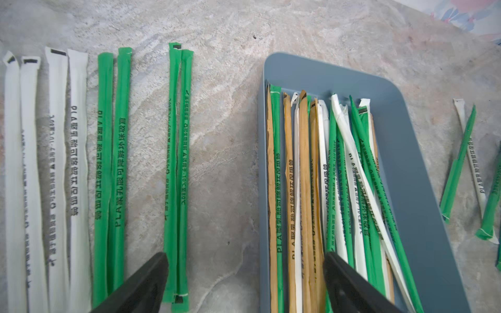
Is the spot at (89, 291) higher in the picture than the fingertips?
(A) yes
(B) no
(B) no
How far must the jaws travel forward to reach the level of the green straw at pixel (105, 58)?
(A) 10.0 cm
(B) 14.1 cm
(B) 14.1 cm
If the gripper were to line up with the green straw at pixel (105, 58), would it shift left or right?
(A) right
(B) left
(B) left
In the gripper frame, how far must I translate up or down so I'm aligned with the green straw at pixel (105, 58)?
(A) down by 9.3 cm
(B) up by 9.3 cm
(B) up by 9.3 cm
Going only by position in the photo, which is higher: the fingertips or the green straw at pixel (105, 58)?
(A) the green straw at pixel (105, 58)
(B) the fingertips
(A) the green straw at pixel (105, 58)
